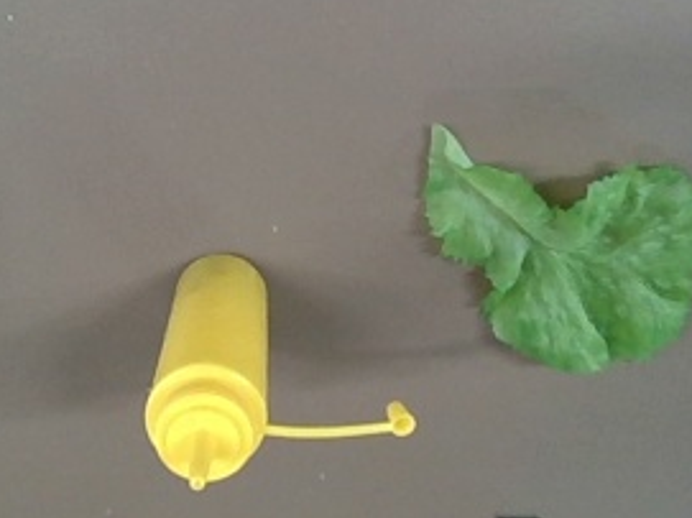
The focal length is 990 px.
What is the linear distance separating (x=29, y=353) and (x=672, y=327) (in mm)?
338

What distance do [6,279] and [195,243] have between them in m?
0.100

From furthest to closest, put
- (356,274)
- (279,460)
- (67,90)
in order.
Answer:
(279,460), (356,274), (67,90)

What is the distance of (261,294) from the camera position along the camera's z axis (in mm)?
487

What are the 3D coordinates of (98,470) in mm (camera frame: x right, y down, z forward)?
(-137, 117, 547)

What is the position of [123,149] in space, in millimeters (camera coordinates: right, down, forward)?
(-111, -55, 486)

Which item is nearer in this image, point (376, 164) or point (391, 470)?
point (376, 164)

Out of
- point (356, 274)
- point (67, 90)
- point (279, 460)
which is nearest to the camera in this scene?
point (67, 90)

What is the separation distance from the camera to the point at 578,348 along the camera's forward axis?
0.518m

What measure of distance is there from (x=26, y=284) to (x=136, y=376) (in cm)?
7.6

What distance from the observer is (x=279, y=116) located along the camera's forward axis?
1.599 ft

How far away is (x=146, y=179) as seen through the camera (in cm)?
49.2

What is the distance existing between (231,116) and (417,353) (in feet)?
0.535

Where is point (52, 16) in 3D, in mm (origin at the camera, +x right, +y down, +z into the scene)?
(-142, -117, 460)

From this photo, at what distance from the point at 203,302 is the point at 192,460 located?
9.4 cm

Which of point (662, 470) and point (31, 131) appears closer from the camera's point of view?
point (31, 131)

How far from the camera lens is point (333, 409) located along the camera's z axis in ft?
1.793

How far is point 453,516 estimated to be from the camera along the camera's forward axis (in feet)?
1.890

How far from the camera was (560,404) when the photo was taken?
21.94 inches

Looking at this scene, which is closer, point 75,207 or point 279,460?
point 75,207

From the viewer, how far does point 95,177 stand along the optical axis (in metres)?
0.490

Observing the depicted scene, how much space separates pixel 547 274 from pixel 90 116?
0.803 feet

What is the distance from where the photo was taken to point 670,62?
496 mm
